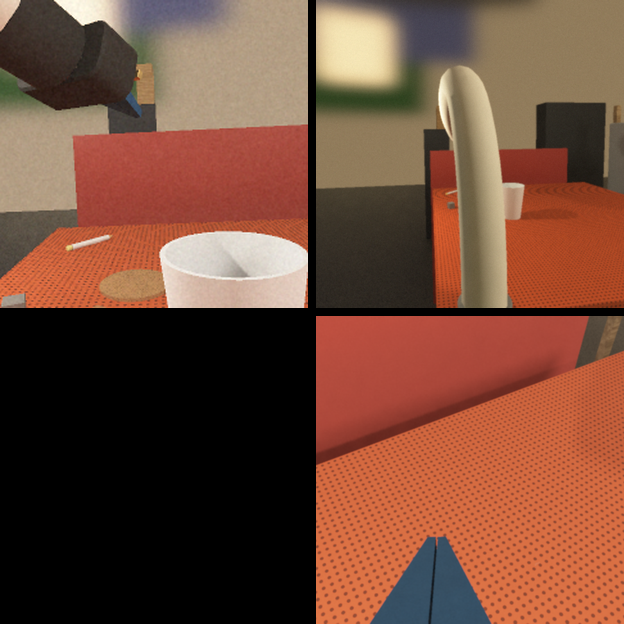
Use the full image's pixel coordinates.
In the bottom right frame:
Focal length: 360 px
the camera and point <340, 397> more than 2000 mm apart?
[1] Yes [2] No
2

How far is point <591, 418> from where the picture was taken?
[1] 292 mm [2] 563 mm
2

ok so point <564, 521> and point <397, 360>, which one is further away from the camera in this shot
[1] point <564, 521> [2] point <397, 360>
2

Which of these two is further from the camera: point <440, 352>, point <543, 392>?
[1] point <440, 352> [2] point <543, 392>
1

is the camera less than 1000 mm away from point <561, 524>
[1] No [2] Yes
2

